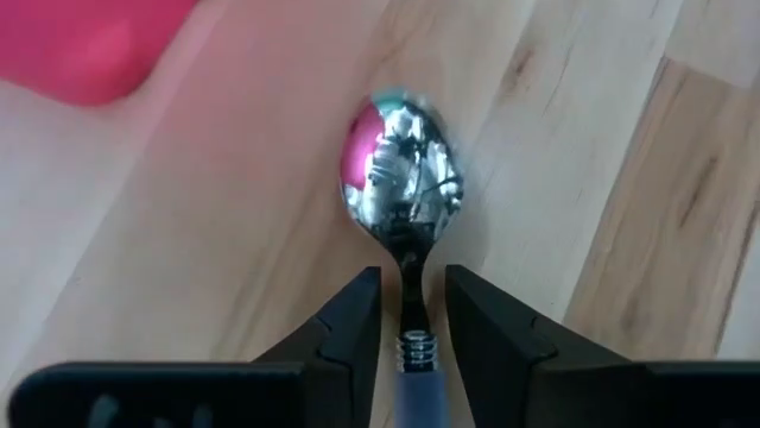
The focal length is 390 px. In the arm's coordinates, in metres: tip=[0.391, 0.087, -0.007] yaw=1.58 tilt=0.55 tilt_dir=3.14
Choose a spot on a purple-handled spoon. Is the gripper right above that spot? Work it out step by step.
Purple-handled spoon: at (400, 192)
Where the gripper would land: (418, 285)
Gap right in the image ≈ -0.006 m
Gap up in the image ≈ 0.022 m
Image right, in the arm's axes = (cos(yaw), sin(yaw)) = (cos(1.58), sin(1.58)) = (-0.009, 1.000)
Image up, in the arm's axes = (-sin(yaw), cos(yaw)) = (-1.000, -0.009)
Move = gap right × image right + gap up × image up = -0.006 × (-0.009, 1.000) + 0.022 × (-1.000, -0.009) = (-0.022, -0.006) m
New position = tip + move = (0.391, 0.087) + (-0.022, -0.006) = (0.369, 0.081) m
Length of the move = √((-0.022)² + (-0.006)²) = 0.023 m
Lined up (within 0.02 m)? 0.023 ≥ 0.02, so no
